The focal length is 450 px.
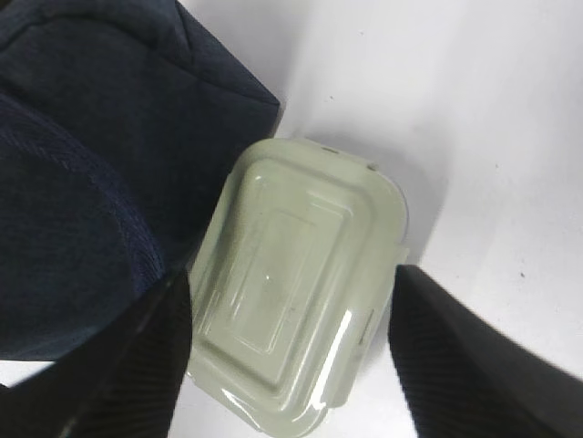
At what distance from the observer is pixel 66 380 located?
0.070 m

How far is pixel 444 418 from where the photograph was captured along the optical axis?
86 mm

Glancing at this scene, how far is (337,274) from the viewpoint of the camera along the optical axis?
215 mm

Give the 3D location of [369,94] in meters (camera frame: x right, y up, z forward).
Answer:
(0.048, 0.068, 0.282)

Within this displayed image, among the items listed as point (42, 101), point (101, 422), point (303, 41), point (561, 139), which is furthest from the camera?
point (303, 41)

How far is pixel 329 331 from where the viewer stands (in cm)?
21.5

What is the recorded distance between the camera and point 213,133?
0.259 meters

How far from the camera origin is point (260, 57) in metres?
0.323

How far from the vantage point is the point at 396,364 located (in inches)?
4.52

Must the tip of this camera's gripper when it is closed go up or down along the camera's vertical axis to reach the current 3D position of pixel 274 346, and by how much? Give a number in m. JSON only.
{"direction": "down", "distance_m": 0.046}

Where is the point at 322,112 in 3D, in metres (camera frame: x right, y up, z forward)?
(0.019, 0.059, 0.295)

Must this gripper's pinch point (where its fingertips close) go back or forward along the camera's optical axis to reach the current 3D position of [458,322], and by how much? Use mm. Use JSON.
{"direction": "back", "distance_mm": 32}

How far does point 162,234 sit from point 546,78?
0.726 feet

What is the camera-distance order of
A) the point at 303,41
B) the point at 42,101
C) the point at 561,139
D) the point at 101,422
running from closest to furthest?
the point at 101,422
the point at 42,101
the point at 561,139
the point at 303,41

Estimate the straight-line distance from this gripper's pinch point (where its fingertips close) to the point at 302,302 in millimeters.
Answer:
102

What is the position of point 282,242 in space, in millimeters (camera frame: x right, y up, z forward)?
(-5, -20, 229)

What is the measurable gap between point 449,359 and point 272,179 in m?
0.162

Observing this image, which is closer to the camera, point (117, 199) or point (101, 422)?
point (101, 422)

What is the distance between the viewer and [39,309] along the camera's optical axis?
203 millimetres

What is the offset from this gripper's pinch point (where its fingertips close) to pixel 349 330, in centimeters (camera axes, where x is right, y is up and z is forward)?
(2.8, -3.6, 9.2)

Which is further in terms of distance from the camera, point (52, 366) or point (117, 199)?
point (117, 199)

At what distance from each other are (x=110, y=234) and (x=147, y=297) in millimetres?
129

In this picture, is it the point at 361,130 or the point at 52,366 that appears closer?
the point at 52,366

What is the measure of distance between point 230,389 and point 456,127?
188 millimetres

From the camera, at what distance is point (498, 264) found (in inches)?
9.29

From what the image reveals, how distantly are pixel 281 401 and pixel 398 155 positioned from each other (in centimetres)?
15.1

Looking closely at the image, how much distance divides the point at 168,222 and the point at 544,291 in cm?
19.8
